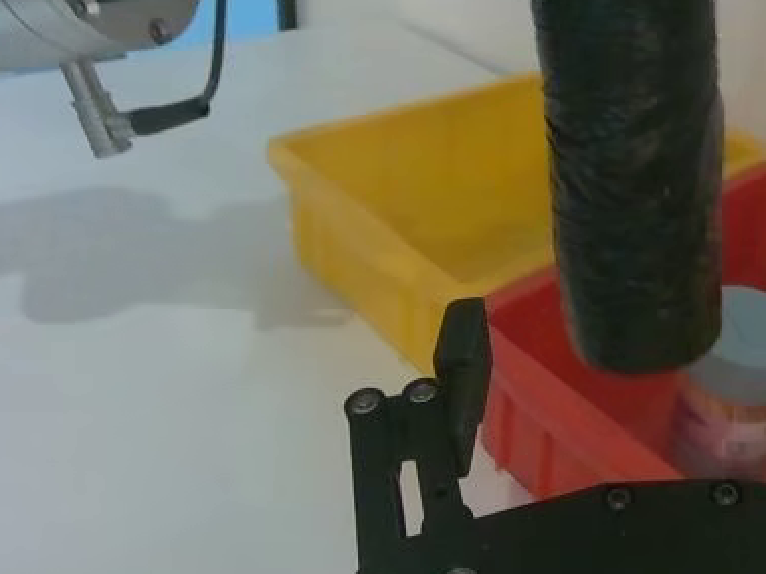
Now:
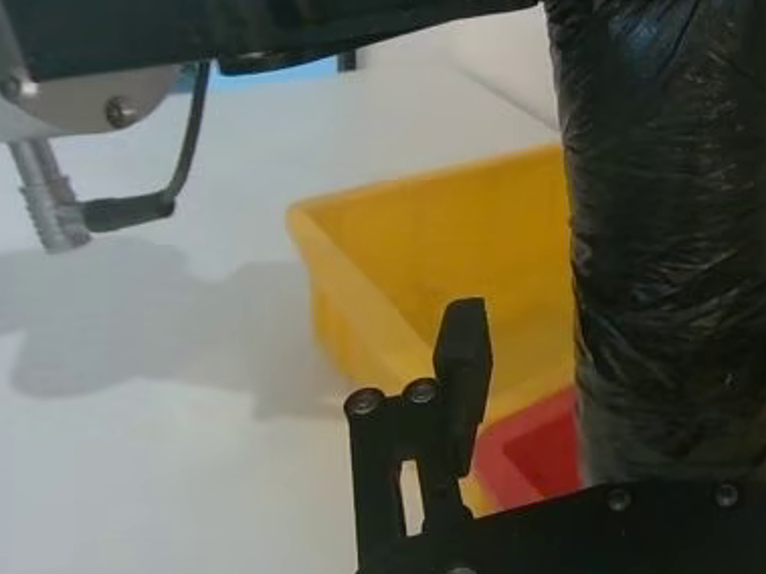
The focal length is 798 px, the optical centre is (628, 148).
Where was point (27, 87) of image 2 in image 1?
[91, 8]
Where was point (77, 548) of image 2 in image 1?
[115, 436]
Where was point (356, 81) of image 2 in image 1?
[304, 38]
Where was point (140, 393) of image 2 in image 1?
[145, 314]
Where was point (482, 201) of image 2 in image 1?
[440, 133]
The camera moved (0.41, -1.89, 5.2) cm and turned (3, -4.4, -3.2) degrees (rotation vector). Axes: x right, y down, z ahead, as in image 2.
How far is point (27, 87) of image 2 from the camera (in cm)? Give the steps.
Same point in image 1: (91, 8)
Lens distortion: too large to triangulate
Depth ≈ 16.4 cm
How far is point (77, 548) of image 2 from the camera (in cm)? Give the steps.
Same point in image 1: (115, 436)
Lens distortion: small
Without the rotation = (115, 436) rotated by (-3, 4.4, 3.2) degrees = (173, 443)
Disparity in y = 443 − 548 = -105 px
Pixels from centre = 443 − 148 = 295 px
Depth = (focal length × move down − pixels from centre × move ahead) ÷ disparity = (798 × (-1.89) − 295 × 5.2) ÷ (-105) = (-1508.22 − 1534) ÷ (-105) = -3042.22 ÷ (-105) = 29.0 cm
